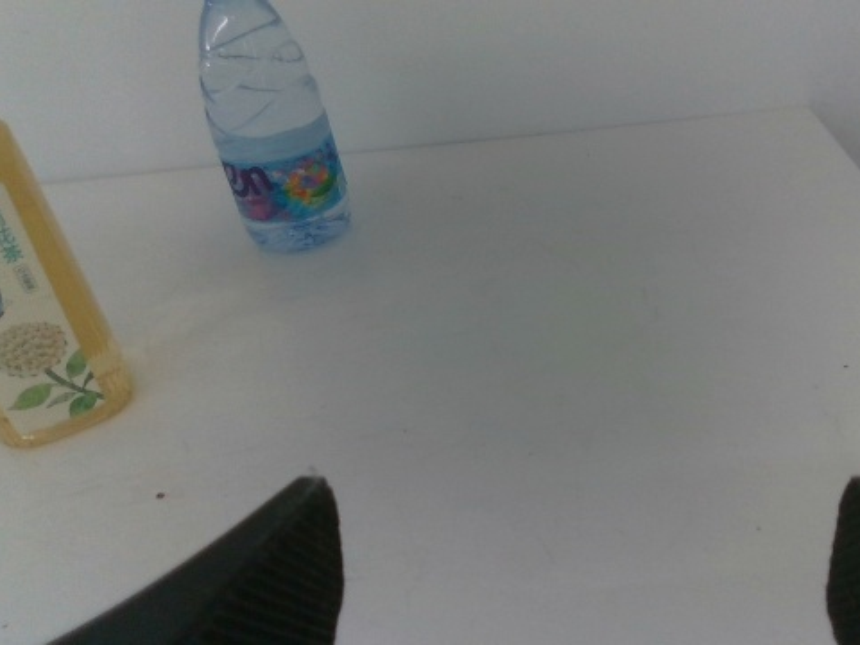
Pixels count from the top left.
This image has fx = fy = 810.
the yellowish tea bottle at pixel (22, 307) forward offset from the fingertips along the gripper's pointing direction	8.5 inches
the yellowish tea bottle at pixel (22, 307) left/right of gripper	Left
